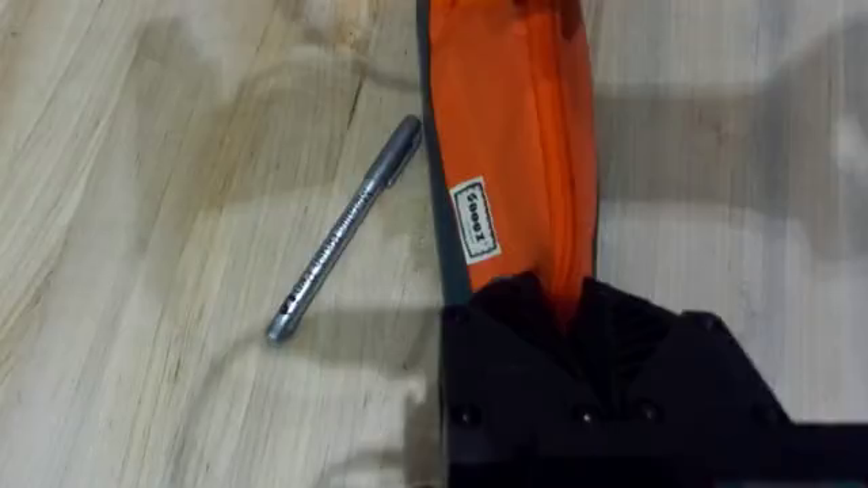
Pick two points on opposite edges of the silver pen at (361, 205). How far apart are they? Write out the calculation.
Physical size: about 14.4 cm
Edge pixels: (270, 342), (419, 119)
Size in pixels = sqrt((419 - 270)^2 + (342 - 119)^2) = 268 px
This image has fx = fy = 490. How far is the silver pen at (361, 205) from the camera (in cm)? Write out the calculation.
Distance from the camera = focal length * physical size / size in pixels = 490 * 14.4 / 268 = 26.3 cm
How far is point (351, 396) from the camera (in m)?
0.25
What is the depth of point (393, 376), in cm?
25.3
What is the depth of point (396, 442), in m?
0.24
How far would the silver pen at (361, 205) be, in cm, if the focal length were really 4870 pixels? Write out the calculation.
Distance from the camera = focal length * physical size / size in pixels = 4870 * 14.4 / 268 = 261.7 cm
